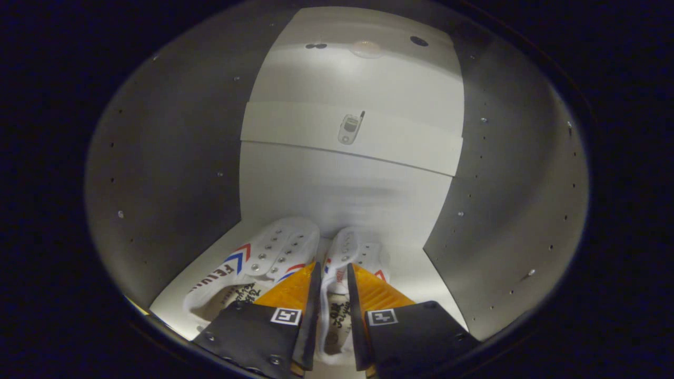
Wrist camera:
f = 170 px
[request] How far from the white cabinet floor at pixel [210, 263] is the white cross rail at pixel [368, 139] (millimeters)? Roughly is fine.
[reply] 272 millimetres
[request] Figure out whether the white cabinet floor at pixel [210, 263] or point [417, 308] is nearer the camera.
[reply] Point [417, 308]
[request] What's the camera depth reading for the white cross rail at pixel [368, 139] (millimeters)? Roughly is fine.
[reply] 212 millimetres
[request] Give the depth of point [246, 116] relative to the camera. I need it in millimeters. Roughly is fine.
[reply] 201 millimetres
